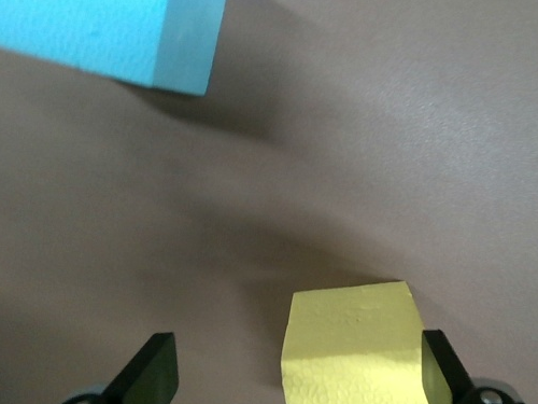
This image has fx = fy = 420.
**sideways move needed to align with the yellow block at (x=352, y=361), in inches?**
right by 0.8

